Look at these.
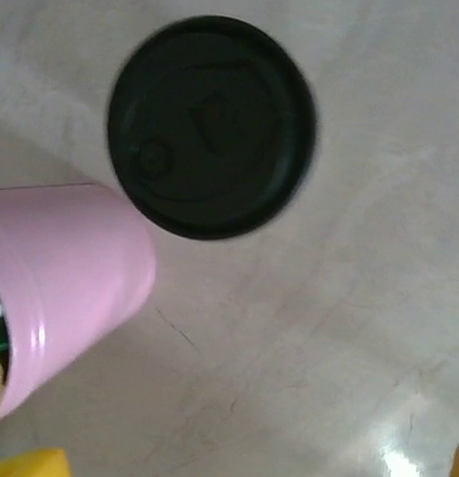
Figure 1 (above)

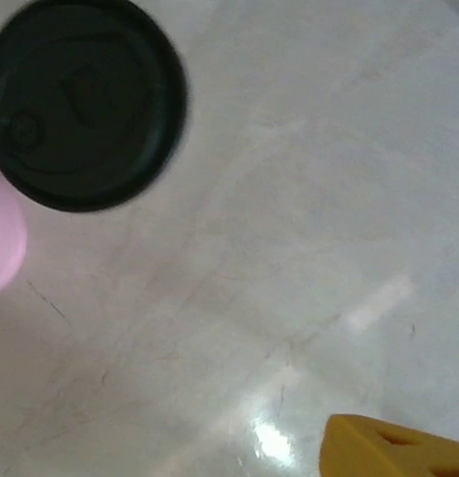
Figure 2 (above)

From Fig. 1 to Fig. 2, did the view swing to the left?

no

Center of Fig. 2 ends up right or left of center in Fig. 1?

right

